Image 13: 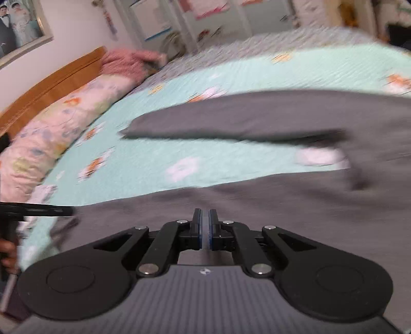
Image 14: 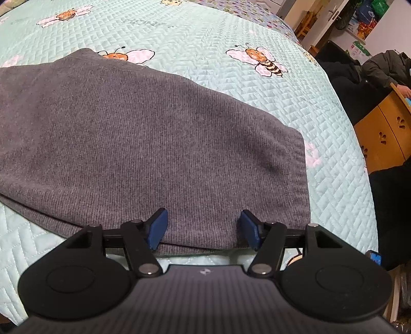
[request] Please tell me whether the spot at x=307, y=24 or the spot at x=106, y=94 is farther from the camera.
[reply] spot at x=307, y=24
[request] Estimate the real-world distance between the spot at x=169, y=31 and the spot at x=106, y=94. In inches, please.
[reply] 11
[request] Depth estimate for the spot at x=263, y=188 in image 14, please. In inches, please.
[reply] 7
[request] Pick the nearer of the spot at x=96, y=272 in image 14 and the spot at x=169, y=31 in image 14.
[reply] spot at x=96, y=272 in image 14
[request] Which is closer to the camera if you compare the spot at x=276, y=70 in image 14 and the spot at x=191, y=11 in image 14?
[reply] spot at x=276, y=70 in image 14
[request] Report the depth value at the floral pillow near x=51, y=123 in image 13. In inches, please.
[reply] 27
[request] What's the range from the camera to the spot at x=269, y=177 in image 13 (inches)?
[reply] 8
